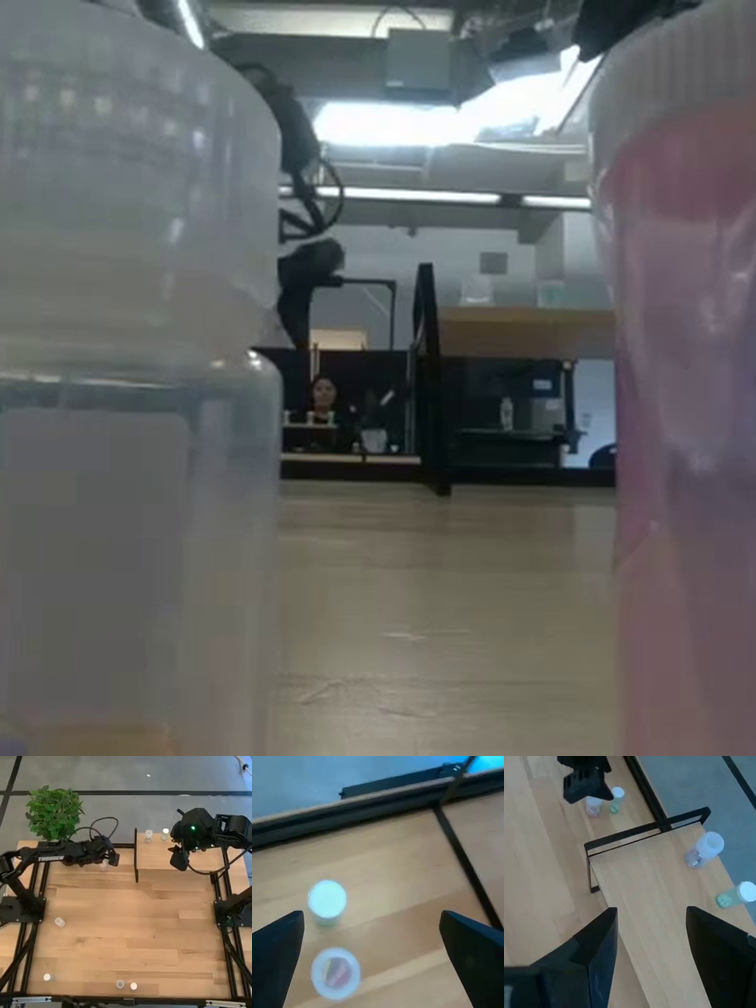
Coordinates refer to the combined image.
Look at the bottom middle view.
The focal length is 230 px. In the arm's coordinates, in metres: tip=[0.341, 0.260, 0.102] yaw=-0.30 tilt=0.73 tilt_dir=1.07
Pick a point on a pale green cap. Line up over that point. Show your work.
Pale green cap: at (327, 900)
Going straight down, the gripper lands at: (342, 945)
Offset right in the image ≈ -0.018 m
Offset up in the image ≈ 0.024 m
Image right, in the arm's axes = (cos(yaw), sin(yaw)) = (cos(-0.30), sin(-0.30)) = (0.955, -0.296)
Image up, in the arm's axes = (-sin(yaw), cos(yaw)) = (0.296, 0.955)
Move = offset right × image right + offset up × image up = -0.018 × (0.955, -0.296) + 0.024 × (0.296, 0.955) = (-0.010, 0.028) m
Goal = tip + move = (0.341, 0.260) + (-0.010, 0.028) = (0.331, 0.288) m
Distance to move = √((-0.010)² + 0.028²) = 0.030 m
Already lined up (within 0.02 m)? 0.030 ≥ 0.02, so no
